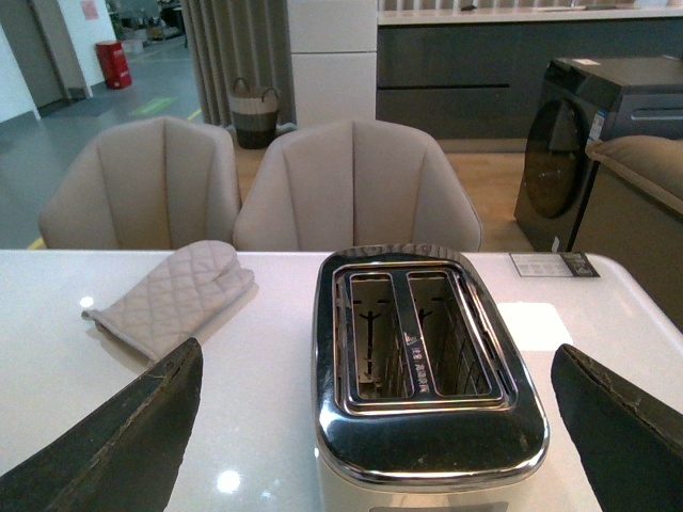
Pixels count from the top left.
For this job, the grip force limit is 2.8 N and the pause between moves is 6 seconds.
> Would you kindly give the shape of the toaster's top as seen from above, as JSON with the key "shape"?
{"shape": "rounded rectangle"}
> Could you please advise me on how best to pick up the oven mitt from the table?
Pinch a raised fold of the soft fabric gently between the fingers and lift it straight up.
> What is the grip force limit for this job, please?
The grip force limit for this job is 2.8 N.
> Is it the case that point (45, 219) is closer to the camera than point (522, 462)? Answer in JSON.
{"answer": false}
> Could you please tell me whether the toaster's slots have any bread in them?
No, both of the toaster's slots are empty.
